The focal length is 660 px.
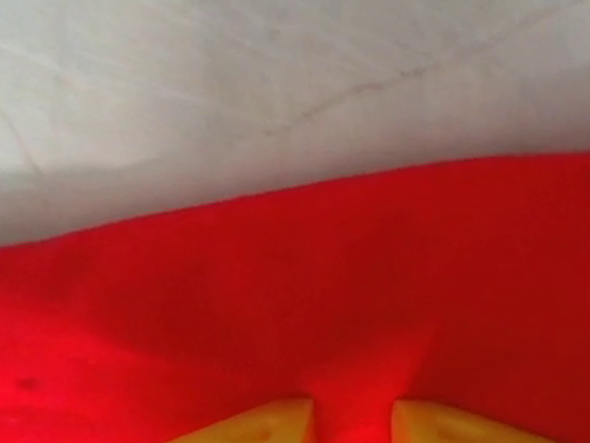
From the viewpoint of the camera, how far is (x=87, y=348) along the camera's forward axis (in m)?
0.085

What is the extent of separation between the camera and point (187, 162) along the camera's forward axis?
0.243 ft

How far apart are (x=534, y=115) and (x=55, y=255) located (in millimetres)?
58

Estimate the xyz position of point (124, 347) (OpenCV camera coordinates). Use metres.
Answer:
(-0.021, 0.016, 0.084)

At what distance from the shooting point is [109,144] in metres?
0.074

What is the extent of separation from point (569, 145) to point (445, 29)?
19 millimetres

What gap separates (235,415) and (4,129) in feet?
0.148

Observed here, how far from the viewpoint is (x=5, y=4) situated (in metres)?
0.067

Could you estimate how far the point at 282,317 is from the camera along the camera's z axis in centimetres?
8.0

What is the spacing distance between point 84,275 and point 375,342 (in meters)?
0.036

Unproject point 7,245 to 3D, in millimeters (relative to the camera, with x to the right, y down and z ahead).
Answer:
(-36, 3, 85)

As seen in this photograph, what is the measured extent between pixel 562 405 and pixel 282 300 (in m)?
0.037

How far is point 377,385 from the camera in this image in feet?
0.273

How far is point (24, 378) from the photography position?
89 millimetres

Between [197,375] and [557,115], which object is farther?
[197,375]

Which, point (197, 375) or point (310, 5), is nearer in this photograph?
point (310, 5)

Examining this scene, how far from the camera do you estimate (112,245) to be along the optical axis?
0.263ft

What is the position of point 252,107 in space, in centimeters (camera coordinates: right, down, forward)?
(-0.4, -1.2, 6.9)

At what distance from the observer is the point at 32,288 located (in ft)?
0.274
